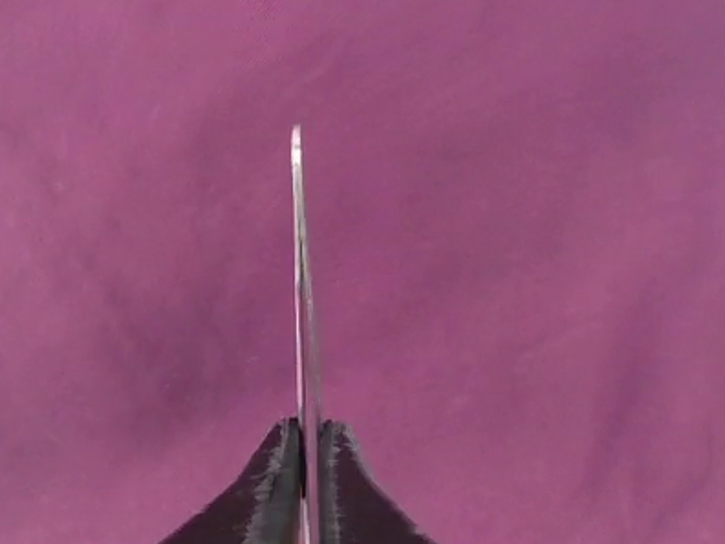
Query: Where's the cloth at (x=39, y=76) relative to the claw, left or right?
Result: Left.
Query: Teleop check — nudging the hand 4.2 centimeters forward, would it still be short of the cloth at (x=39, y=76)?
Result: Yes.
